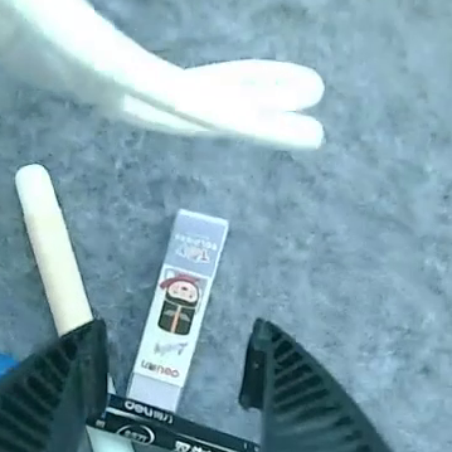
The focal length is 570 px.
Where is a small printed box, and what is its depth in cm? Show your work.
Location: (189, 268)
Opposite edges: (151, 404), (204, 214)
Apparent size = √((204 - 151)² + (404 - 214)²) = 197 px
Physical size ≈ 5.9 cm
Distance = focal length · physical size / apparent size = 570 · 5.9 / 197 = 17.1 cm
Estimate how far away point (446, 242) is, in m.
0.177
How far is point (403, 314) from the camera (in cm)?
17.7
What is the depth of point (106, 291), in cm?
18.6
